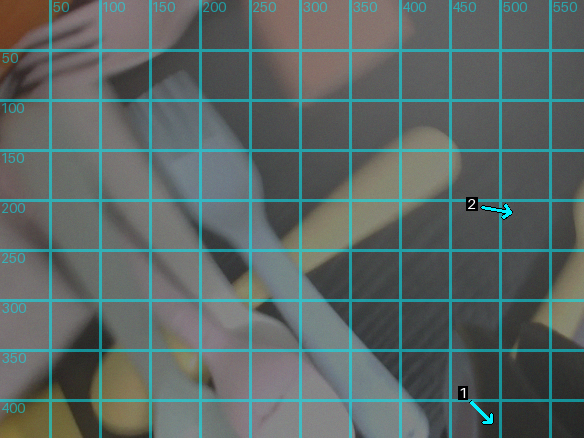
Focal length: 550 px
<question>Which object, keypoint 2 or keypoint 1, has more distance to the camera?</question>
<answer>Keypoint 2 is more distant.</answer>
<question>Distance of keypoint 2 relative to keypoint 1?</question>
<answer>It comes to 160 millimetres.</answer>
